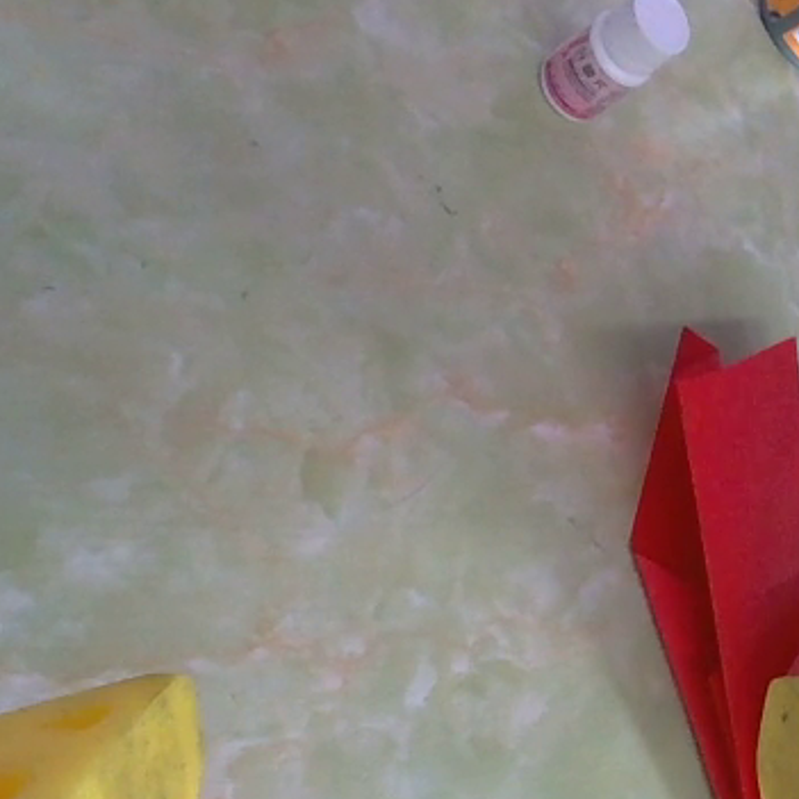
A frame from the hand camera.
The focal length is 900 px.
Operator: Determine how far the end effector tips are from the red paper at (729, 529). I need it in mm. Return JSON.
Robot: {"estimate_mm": 226}
